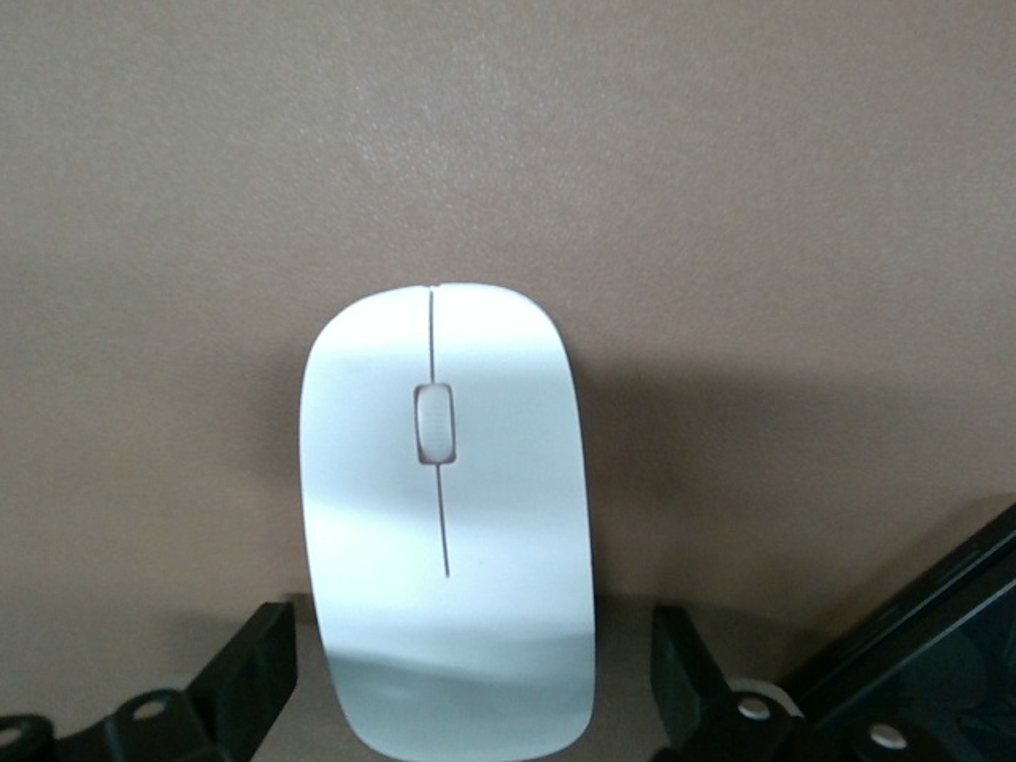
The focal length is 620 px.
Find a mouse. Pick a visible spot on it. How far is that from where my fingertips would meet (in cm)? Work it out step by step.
Where the fingertips would meet: at (474, 620), depth ≈ 16.4 cm
Mouse: at (442, 467), depth ≈ 12.4 cm
Forward = object depth − fingertip depth = 12.4 − 16.4 = -4.0 cm
Right of the fingertips ≈ -0.4 cm
Down from the fingertips ≈ -4.6 cm
Distance = √(forward² + right² + down²) = √((-4.0)² + (-0.4)² + (-4.6)²) = 6.1 cm
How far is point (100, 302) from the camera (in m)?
0.14
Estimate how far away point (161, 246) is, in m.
0.14
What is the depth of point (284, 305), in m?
0.14
